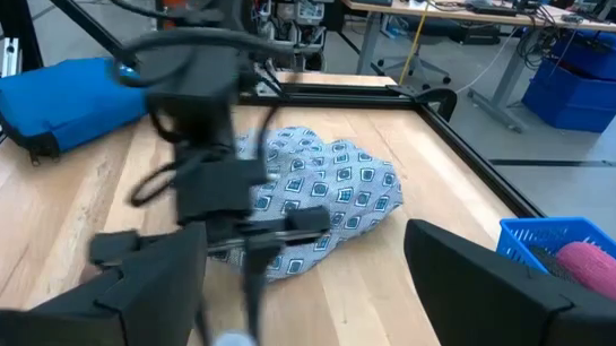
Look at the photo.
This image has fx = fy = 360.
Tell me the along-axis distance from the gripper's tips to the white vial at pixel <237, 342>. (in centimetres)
11.2 cm.
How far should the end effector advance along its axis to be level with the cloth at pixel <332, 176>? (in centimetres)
29.9 cm.
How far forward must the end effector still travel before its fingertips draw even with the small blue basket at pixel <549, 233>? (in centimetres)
26.6 cm.
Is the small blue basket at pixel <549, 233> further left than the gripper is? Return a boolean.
False
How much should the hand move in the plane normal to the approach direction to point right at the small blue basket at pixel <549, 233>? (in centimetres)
31.2 cm right and 15.5 cm down.
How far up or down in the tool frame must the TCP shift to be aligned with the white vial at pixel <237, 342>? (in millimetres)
158 mm down.
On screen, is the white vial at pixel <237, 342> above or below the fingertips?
Below.
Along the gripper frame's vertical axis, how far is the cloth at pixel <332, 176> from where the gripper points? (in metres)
0.098 m down.
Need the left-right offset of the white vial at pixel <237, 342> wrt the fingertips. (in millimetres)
33 mm left.
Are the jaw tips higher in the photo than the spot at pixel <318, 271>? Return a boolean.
True.
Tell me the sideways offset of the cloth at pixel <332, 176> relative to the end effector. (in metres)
0.064 m right.
